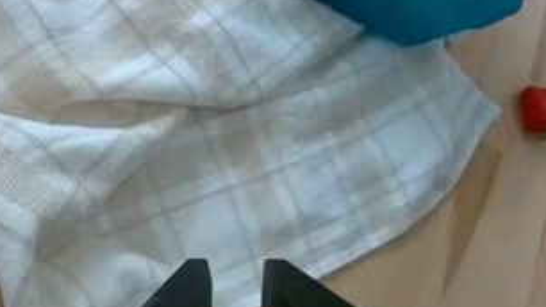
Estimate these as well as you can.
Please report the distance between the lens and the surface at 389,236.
About 35.5 cm.

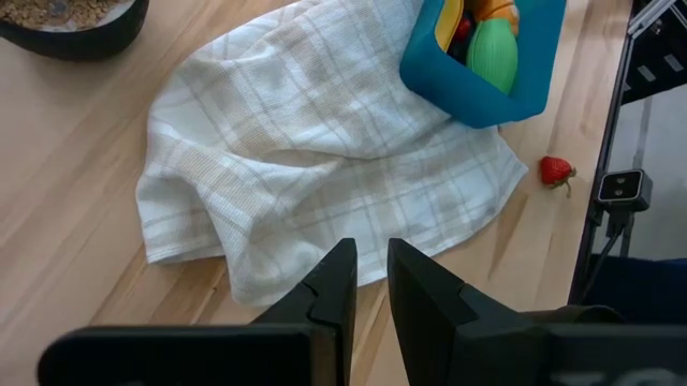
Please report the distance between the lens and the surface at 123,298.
About 22.5 cm.

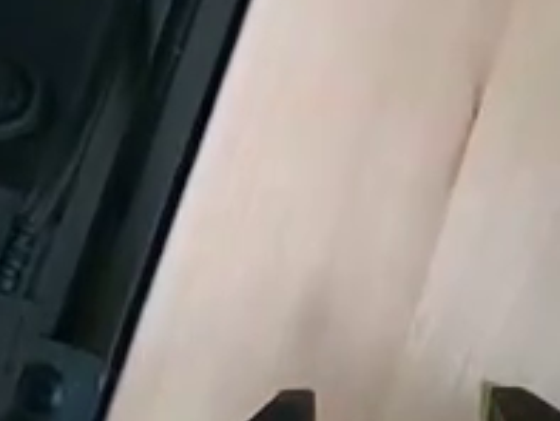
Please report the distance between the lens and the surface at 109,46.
About 19.0 cm.

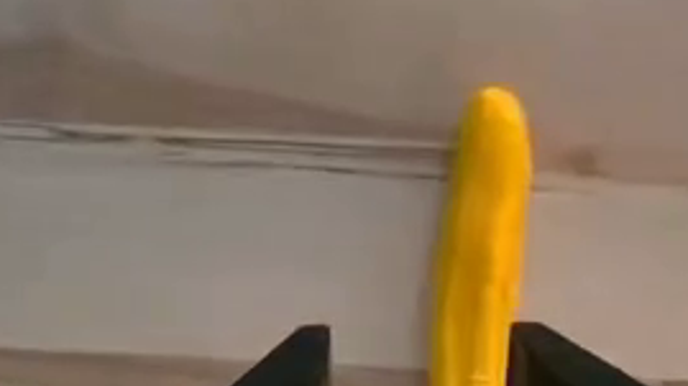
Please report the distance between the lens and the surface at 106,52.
About 12.9 cm.

